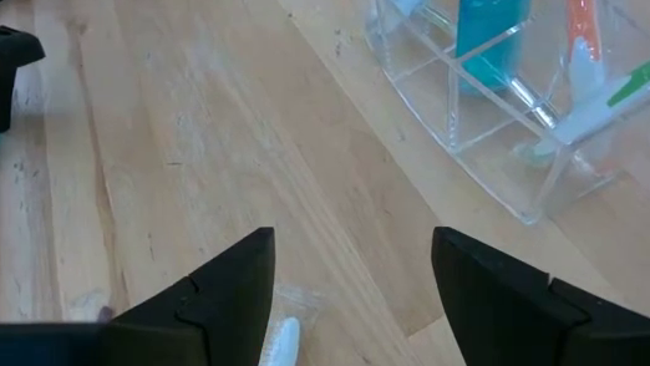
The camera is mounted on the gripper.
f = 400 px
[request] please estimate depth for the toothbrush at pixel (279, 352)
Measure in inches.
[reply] approximately 7.9 in
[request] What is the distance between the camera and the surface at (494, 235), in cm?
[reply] approximately 21.3 cm
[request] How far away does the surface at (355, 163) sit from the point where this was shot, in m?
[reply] approximately 0.253 m
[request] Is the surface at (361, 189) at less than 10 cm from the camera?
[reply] no
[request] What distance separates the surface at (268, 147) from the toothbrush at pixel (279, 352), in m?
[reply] approximately 0.133 m
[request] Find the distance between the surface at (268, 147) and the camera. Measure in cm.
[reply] approximately 27.6 cm
